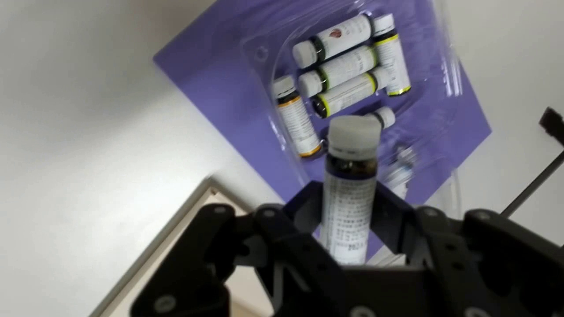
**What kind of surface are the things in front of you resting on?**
They are on a smooth, pale surface, partly covered by a purple sheet.

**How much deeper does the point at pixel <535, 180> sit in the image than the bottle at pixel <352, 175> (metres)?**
By about 0.36 m.

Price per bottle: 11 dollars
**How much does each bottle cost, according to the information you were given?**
Each bottle costs 11 dollars.

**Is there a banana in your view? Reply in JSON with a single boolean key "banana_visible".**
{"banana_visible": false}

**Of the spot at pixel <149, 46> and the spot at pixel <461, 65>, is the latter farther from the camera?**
Yes

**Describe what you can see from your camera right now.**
A black gripper is holding a small dark bottle with a white cap and a printed white label. Behind it, several similar bottles lie in a clear plastic tray on a purple sheet. Part of a pale, box-like object shows at the lower left, on a light surface.

